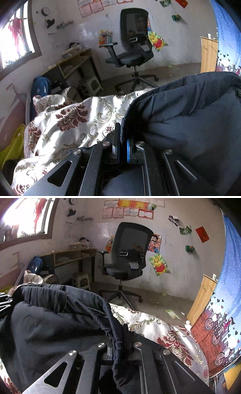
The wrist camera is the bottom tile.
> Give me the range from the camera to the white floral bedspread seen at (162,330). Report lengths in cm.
30.8 cm
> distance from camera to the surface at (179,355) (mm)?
207 mm
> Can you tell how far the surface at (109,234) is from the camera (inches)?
52.0 in
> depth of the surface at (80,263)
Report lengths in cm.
166.0 cm
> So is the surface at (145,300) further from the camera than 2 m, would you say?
No
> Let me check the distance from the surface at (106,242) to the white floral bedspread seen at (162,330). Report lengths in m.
1.679 m
